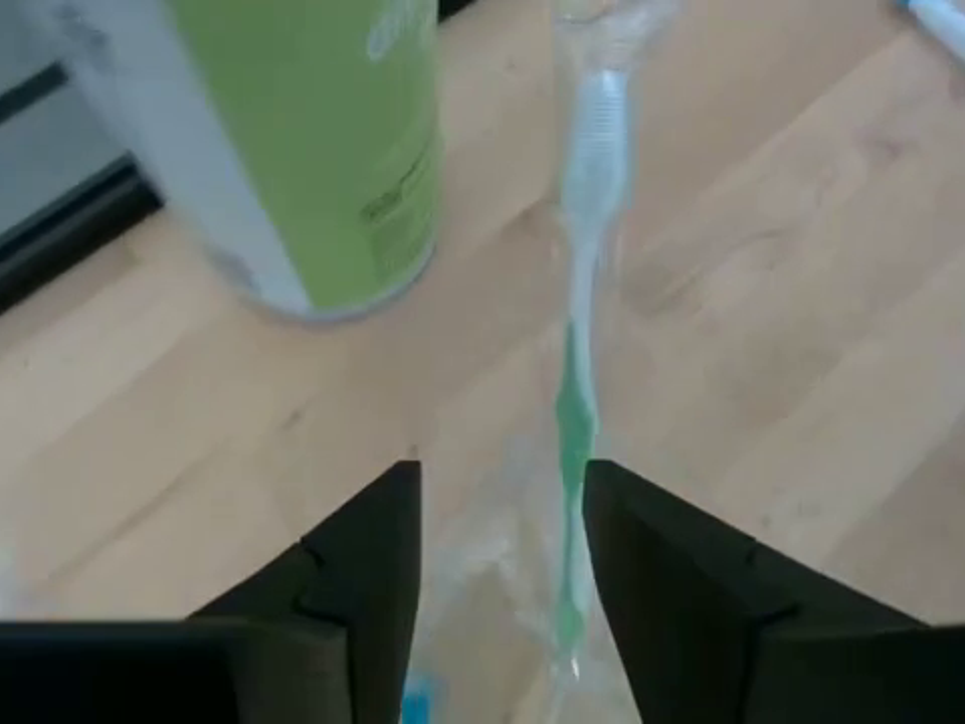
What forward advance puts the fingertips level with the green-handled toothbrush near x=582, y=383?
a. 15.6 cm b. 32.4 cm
a.
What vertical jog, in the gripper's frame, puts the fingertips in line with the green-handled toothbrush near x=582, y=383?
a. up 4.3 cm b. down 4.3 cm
b.
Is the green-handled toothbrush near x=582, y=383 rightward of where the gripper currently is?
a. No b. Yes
b.
